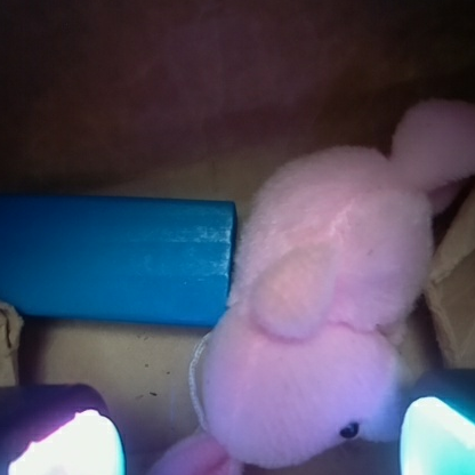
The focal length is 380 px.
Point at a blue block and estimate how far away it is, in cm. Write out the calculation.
Position in the image: (109, 258)
Edges: (101, 320), (109, 196)
Span in the image = sqrt((109 - 101)^2 + (320 - 196)^2) = 124 px
Real span ≈ 2.7 cm
Depth = focal length * real span / span in the image = 380 * 2.7 / 124 = 8.3 cm
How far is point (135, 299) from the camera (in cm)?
7.9
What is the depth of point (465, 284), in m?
0.079
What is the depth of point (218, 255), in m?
0.079
